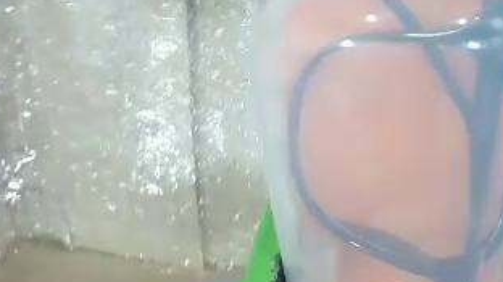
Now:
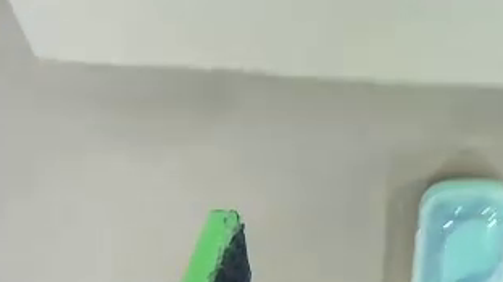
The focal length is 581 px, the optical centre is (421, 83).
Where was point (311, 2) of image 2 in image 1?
out of view
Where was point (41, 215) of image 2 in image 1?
out of view
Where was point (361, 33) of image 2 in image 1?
out of view
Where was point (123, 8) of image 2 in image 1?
out of view
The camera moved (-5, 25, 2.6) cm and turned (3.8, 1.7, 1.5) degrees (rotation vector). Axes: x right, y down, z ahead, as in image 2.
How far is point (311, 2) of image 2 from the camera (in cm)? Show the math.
Same point in image 1: out of view, so can't triangulate
Estimated depth ~ 23.8 cm
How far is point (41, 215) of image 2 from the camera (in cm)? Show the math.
Same point in image 1: out of view, so can't triangulate
Estimated depth ~ 33.5 cm
